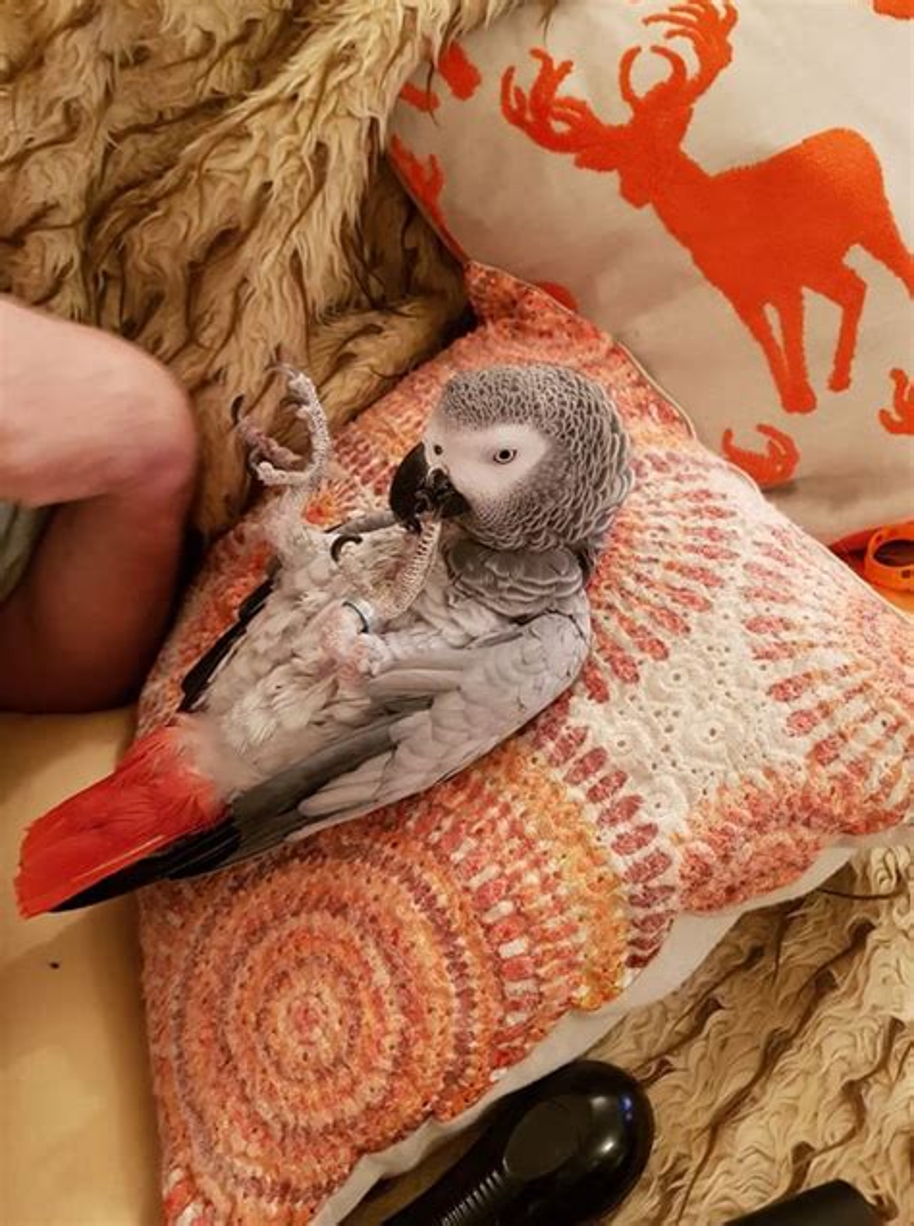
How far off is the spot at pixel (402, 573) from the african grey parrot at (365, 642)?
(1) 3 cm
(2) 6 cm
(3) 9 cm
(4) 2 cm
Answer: (1) 3 cm
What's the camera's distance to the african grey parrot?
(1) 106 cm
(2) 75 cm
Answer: (2) 75 cm
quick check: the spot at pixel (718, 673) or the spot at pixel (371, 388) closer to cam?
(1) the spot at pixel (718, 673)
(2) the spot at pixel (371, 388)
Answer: (1) the spot at pixel (718, 673)
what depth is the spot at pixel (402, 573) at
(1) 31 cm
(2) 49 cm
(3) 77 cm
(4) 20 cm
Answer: (3) 77 cm
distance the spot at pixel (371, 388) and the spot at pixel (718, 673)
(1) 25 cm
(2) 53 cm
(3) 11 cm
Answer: (1) 25 cm
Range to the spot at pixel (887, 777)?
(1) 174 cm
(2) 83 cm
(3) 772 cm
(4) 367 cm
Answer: (2) 83 cm
